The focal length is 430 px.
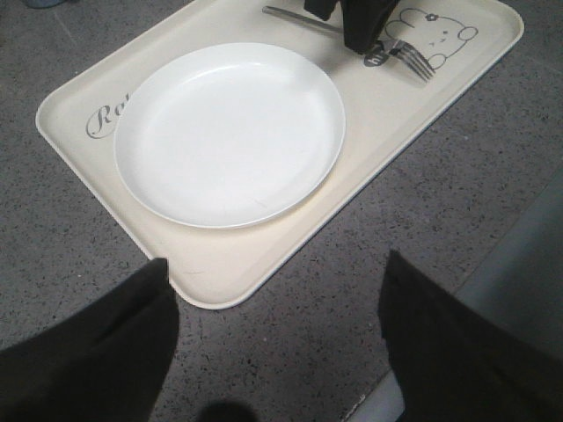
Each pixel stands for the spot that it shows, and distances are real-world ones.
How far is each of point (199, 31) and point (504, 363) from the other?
430mm

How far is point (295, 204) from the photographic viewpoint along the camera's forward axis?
12.21 inches

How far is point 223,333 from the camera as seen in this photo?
28.1cm

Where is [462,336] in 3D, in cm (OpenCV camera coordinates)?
(3.2, 2.6, 7.7)

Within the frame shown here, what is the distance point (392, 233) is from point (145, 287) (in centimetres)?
23.9

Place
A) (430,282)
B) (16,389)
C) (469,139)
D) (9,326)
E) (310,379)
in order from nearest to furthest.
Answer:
(16,389) → (430,282) → (310,379) → (9,326) → (469,139)

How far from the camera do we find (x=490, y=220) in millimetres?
304

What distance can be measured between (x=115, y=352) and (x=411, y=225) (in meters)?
0.259

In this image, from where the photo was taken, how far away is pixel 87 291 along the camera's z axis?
30.6 centimetres

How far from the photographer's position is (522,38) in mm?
390

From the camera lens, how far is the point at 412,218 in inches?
12.20

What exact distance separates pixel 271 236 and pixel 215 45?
0.194 m

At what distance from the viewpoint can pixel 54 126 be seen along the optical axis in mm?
386

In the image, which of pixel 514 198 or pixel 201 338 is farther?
pixel 514 198

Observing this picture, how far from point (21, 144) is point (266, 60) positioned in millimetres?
230

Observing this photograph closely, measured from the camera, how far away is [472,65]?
378mm

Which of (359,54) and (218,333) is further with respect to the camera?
(359,54)

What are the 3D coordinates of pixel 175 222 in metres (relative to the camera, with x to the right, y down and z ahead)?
(-0.080, 0.024, 0.324)

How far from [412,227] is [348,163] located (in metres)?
0.070

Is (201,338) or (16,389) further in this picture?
(201,338)

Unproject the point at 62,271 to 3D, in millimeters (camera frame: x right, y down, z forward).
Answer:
(-160, 58, 316)

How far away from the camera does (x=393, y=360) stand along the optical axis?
10.7cm

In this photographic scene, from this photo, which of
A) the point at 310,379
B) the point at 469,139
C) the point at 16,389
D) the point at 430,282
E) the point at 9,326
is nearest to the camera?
the point at 16,389
